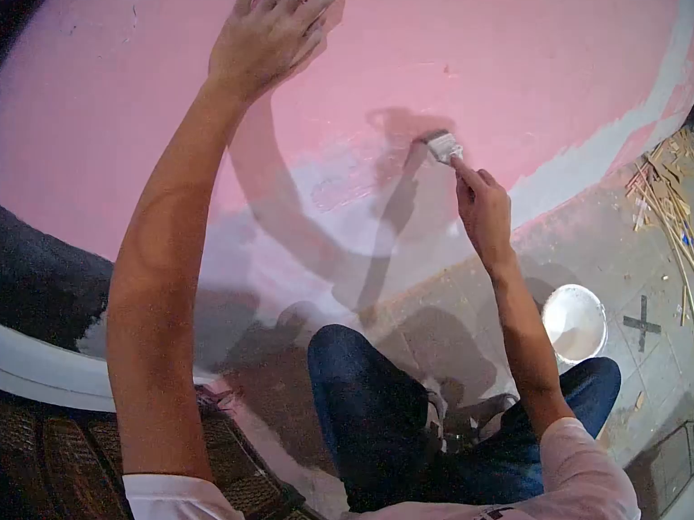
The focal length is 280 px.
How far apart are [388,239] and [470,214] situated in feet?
1.233

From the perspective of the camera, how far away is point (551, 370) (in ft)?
1.044

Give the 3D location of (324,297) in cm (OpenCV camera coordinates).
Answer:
(-7.3, 11.8, 87.2)

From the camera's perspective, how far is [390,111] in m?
0.395

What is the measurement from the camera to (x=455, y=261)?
108.5 centimetres

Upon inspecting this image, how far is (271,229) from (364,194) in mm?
195

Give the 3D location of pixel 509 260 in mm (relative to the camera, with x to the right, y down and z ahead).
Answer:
(229, 0, 345)

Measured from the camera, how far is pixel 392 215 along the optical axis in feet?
2.149

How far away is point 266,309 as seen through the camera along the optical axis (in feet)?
2.614

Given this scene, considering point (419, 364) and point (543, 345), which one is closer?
point (543, 345)

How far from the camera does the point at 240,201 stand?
425 mm

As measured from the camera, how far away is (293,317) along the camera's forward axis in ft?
2.962

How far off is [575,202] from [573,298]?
24.57 inches

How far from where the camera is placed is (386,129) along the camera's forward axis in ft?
1.384

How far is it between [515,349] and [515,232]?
3.054 ft

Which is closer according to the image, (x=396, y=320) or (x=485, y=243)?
(x=485, y=243)

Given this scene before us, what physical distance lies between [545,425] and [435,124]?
551 mm

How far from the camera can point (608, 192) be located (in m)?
1.012

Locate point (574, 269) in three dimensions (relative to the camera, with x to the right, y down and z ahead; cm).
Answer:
(105.9, 3.6, 97.6)

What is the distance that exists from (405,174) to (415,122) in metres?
0.126
